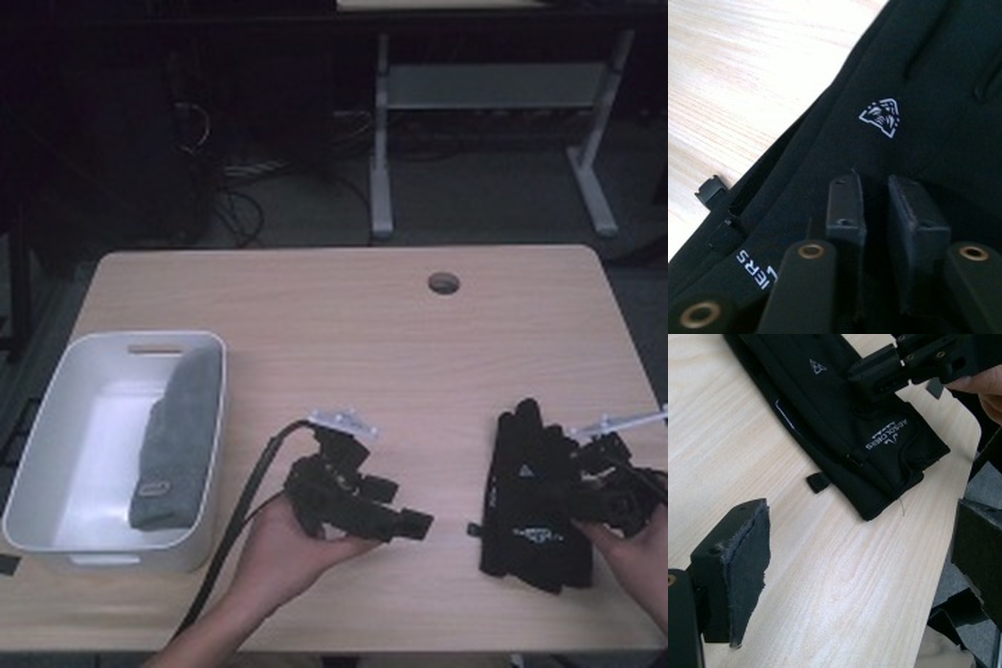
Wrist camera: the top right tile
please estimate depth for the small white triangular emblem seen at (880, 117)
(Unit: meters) The depth is 0.109 m.
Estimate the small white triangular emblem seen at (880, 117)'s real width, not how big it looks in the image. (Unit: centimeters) It's about 1.1 cm across.
